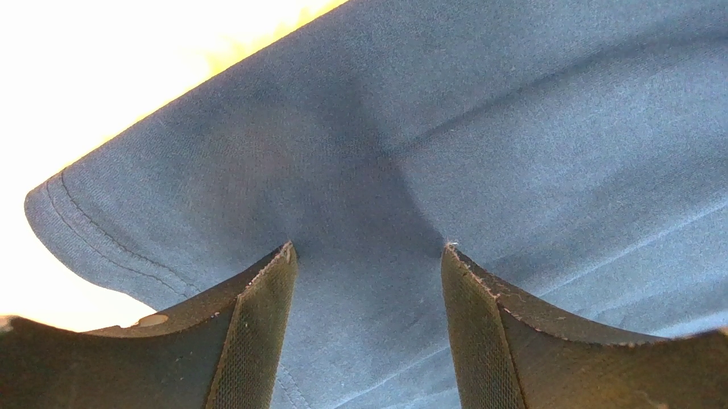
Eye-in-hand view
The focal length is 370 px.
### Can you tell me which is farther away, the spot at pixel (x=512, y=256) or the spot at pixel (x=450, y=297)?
the spot at pixel (x=512, y=256)

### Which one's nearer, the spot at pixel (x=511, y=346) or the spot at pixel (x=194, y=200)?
the spot at pixel (x=511, y=346)

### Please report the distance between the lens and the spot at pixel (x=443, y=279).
about 14.4 cm

